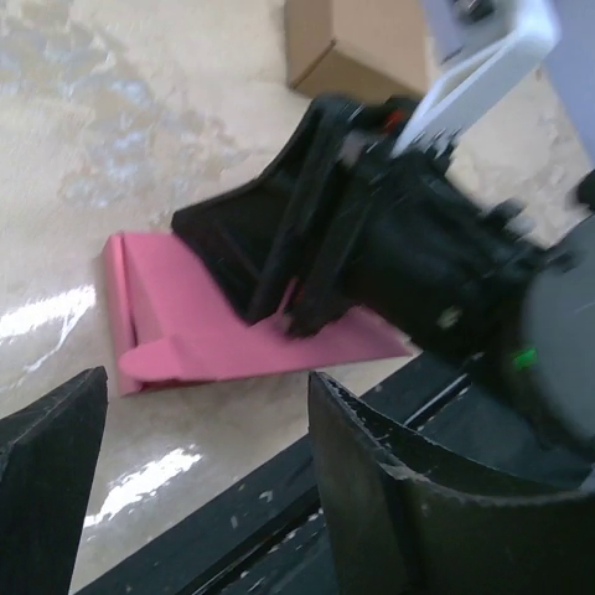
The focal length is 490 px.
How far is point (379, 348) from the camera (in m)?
0.242
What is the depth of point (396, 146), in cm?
16.5
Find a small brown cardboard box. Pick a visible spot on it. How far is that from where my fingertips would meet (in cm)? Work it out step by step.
Where the fingertips would meet: at (205, 381), depth: about 14.8 cm
Small brown cardboard box: at (357, 48), depth: about 33.1 cm
Ahead = object depth - fingertip depth = 33.1 - 14.8 = 18.3 cm
Right of the fingertips: about 9.5 cm
Down from the fingertips: about -19.9 cm
Total distance = sqrt(ahead^2 + right^2 + down^2) = sqrt(18.3^2 + 9.5^2 + (-19.9)^2) = 28.7 cm
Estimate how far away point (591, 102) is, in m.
0.581
